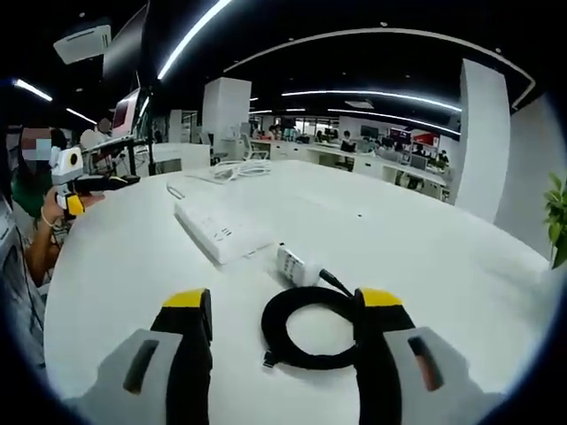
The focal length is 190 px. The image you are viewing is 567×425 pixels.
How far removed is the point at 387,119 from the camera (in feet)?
14.35

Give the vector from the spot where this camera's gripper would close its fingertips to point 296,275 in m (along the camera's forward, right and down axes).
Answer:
(0.063, 0.003, 0.013)

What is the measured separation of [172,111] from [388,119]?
6525 mm

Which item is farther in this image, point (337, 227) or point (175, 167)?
point (175, 167)

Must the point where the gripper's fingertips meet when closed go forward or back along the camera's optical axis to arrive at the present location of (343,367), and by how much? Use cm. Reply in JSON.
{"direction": "back", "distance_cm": 3.0}

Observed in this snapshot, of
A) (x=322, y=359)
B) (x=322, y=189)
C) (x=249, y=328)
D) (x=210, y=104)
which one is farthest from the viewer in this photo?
(x=210, y=104)

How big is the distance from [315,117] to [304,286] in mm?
5717

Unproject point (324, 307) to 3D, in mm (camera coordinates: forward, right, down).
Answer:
(169, 42, 98)

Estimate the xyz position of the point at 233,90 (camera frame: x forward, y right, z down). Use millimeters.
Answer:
(4030, -1287, -3138)

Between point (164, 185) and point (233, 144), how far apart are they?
3.75 m

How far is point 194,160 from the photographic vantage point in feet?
6.64

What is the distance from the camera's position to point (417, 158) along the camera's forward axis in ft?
10.02

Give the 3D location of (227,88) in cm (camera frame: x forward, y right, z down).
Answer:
(391.3, -143.1, -316.9)

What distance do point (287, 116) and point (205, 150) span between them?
12.735ft

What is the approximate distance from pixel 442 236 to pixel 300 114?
5619mm

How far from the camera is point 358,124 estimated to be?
191.29 inches

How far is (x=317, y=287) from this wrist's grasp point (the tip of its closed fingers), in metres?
0.06

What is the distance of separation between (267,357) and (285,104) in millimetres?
5967

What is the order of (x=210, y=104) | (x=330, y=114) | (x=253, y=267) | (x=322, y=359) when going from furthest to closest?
(x=330, y=114) > (x=210, y=104) > (x=253, y=267) > (x=322, y=359)

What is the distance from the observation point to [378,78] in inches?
117.57

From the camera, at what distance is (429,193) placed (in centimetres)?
296.9

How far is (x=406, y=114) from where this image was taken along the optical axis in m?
3.87

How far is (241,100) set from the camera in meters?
4.26

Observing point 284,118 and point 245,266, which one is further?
point 284,118

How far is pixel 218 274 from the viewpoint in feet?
0.67

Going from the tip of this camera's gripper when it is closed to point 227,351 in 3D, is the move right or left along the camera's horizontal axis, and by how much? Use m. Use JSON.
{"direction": "left", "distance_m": 0.058}
